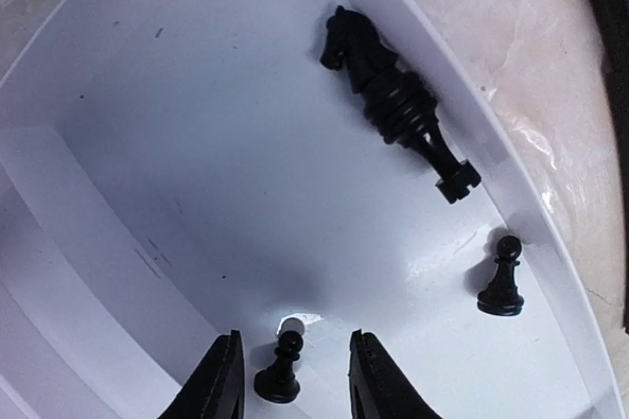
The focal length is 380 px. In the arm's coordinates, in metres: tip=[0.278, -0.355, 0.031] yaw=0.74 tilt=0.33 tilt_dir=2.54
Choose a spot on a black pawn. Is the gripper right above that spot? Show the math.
Black pawn: pixel (500, 299)
Going straight down, the gripper lands at: (300, 312)
Error right in the picture ≈ 0.063 m
Error up in the picture ≈ 0.007 m
Picture right, in the arm's axes = (cos(yaw), sin(yaw)) = (cos(0.74), sin(0.74)) = (0.738, 0.674)
Picture up, in the arm's axes = (-sin(yaw), cos(yaw)) = (-0.674, 0.738)
Move = error right × picture right + error up × picture up = 0.063 × (0.738, 0.674) + 0.007 × (-0.674, 0.738) = (0.042, 0.048) m
New position = tip + move = (0.278, -0.355) + (0.042, 0.048) = (0.320, -0.307) m
Distance to move = √(0.042² + 0.048²) = 0.064 m
Lined up (within 0.02 m)? 0.064 ≥ 0.02, so no
